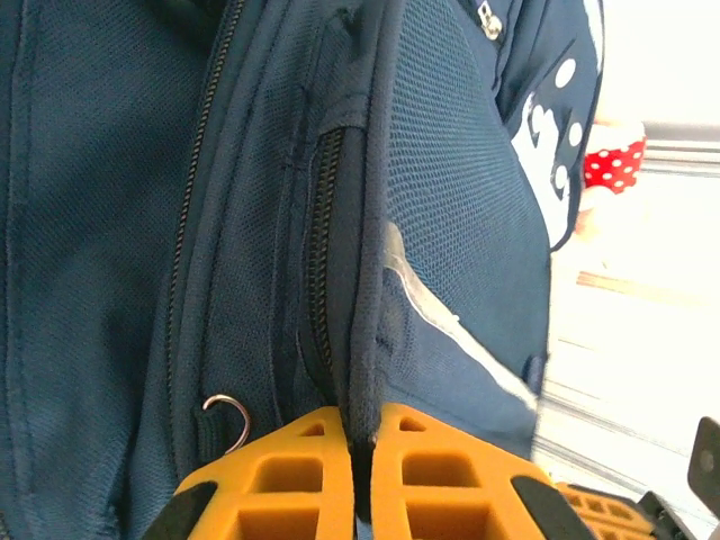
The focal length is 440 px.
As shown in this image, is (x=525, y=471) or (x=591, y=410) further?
(x=591, y=410)

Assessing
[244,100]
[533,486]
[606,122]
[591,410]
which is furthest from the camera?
[591,410]

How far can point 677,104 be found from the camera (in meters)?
0.727

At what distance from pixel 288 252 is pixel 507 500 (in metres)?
0.061

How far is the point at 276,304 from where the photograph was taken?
0.315 ft

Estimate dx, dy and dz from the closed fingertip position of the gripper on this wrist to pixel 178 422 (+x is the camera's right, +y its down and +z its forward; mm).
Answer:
(-41, 1, 6)

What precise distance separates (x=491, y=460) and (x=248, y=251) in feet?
0.204

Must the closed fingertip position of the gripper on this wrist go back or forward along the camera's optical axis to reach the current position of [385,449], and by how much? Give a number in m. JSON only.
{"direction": "back", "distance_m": 0.022}

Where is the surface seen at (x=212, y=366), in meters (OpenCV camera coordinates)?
(-0.032, 0.022, 0.099)

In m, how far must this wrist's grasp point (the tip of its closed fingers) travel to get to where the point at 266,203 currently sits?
0.052

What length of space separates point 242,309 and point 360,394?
0.035m

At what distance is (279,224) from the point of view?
0.096 m

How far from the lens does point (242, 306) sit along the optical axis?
0.096 meters

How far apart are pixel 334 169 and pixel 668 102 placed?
0.879 metres

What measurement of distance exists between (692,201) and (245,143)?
0.868 meters

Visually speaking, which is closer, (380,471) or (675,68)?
(380,471)

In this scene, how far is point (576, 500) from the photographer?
0.226m

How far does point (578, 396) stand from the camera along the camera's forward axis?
0.722 metres

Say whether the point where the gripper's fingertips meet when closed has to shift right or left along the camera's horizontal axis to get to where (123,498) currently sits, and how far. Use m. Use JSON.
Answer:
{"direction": "left", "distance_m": 0.062}

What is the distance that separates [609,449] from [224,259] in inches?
30.44

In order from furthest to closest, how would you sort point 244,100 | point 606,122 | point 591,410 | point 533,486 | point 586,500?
1. point 591,410
2. point 606,122
3. point 586,500
4. point 244,100
5. point 533,486

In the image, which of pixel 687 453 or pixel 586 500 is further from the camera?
pixel 687 453

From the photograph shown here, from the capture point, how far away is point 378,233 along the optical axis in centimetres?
7.7

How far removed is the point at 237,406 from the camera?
98 mm

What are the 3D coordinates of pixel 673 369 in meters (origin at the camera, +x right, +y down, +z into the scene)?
(0.488, 0.157, 0.666)

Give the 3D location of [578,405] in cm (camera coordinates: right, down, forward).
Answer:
(36.8, 22.8, 71.7)

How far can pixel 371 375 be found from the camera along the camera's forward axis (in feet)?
0.252
